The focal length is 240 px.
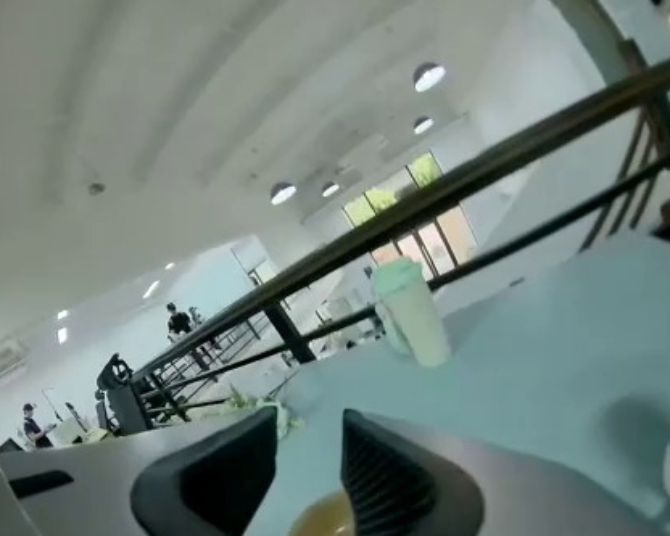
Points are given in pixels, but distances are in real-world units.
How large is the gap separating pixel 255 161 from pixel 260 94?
162.8cm

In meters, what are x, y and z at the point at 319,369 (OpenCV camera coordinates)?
(-0.038, 0.272, 0.618)

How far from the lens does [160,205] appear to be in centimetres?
363.0

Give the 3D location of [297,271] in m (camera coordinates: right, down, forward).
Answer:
(-0.114, 0.009, 0.726)

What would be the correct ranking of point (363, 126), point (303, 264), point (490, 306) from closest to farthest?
1. point (490, 306)
2. point (303, 264)
3. point (363, 126)

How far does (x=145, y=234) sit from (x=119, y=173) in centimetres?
106.9

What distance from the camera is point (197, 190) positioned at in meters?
4.362

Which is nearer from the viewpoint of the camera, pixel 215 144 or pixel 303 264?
pixel 303 264

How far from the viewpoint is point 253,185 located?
5.426 m

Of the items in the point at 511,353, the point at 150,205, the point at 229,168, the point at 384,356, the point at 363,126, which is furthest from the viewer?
the point at 363,126

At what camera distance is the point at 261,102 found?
3.393 meters

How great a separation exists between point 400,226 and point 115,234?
4128 millimetres

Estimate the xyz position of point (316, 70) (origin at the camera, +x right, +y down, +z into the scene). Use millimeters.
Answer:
(-220, -3125, 3312)

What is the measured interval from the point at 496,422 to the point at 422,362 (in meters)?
0.179

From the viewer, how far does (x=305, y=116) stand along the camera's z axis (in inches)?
167.90

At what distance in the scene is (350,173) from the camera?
655.6 centimetres

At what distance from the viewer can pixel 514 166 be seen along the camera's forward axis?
49.1cm

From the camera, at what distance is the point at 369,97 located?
459.1 cm

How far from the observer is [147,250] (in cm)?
332.1

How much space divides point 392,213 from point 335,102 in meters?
4.795

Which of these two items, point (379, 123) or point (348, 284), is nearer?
point (379, 123)

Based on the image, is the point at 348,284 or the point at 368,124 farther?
the point at 348,284

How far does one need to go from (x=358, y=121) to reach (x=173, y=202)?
14.195 ft
